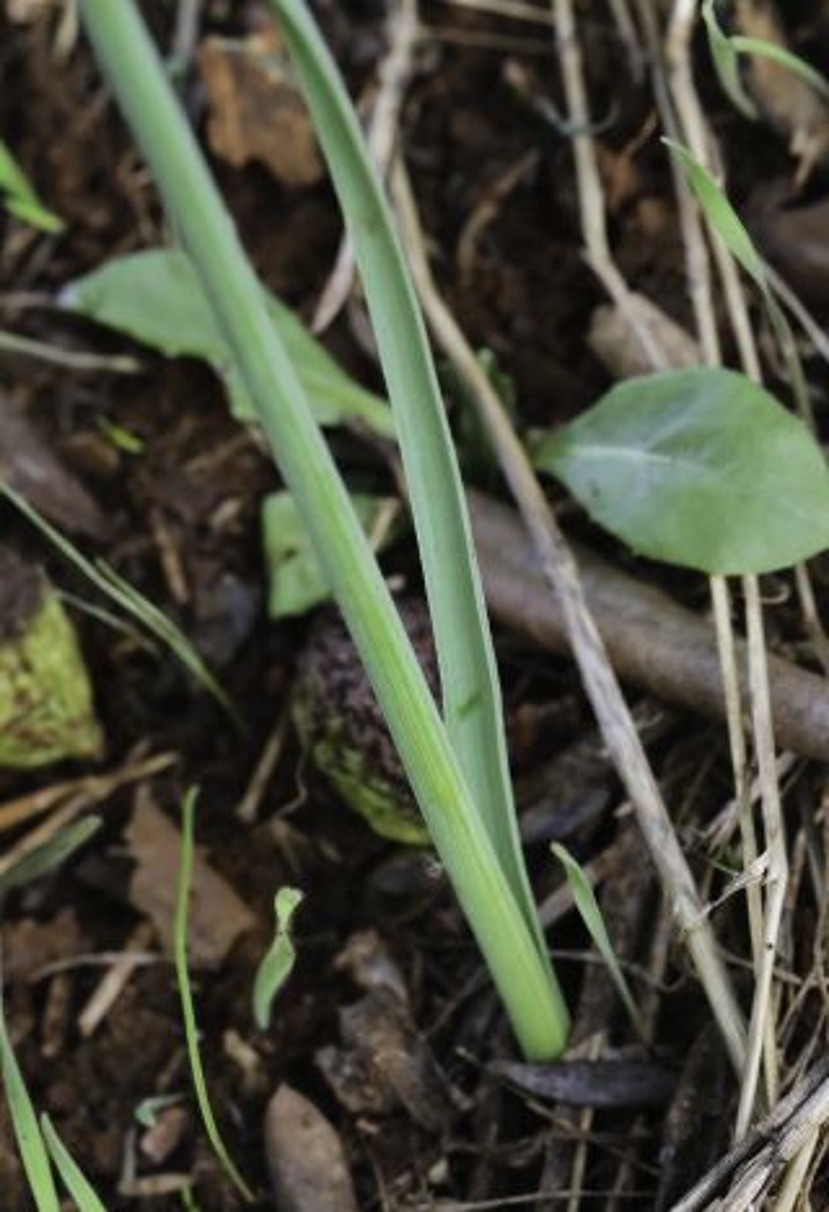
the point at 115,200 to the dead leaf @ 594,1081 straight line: 16.1 cm
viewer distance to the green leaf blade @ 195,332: 35.6 cm
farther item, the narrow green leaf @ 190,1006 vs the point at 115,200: the point at 115,200
